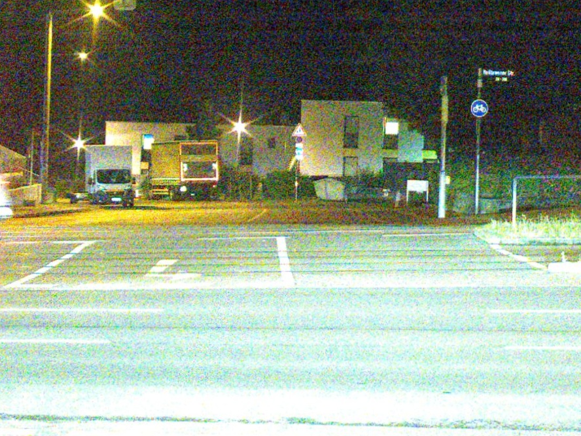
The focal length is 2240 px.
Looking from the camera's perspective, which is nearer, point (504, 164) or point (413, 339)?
point (413, 339)

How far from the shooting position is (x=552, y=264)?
2753 cm

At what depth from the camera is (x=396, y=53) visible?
2990 inches

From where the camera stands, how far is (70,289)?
23870 millimetres

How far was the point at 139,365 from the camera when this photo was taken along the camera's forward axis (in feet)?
51.8

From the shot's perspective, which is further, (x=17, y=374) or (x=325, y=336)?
(x=325, y=336)

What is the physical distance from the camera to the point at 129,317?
19.9 meters

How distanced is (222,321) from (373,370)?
3.97m

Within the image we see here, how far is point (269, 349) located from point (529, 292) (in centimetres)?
626

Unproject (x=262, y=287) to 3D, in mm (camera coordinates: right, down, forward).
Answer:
(-295, 727, 23596)

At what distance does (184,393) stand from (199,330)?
14.3 feet

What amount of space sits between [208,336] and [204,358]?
1630 mm

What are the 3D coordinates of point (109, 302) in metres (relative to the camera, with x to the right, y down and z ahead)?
(-1.74, 0.81, 21.78)

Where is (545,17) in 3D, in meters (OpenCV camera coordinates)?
(6.57, -5.14, 57.52)

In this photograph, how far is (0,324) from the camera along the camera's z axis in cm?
1907

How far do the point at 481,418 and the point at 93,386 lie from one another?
2.70 meters

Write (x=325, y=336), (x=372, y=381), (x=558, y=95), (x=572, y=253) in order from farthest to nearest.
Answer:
(x=558, y=95), (x=572, y=253), (x=325, y=336), (x=372, y=381)

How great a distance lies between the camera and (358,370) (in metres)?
15.5

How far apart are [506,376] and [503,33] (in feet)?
141

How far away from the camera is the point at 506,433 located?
12.5 meters

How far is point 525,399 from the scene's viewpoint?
13965 mm

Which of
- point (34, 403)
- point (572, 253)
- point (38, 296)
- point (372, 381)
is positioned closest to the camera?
point (34, 403)

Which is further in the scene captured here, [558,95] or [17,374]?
[558,95]
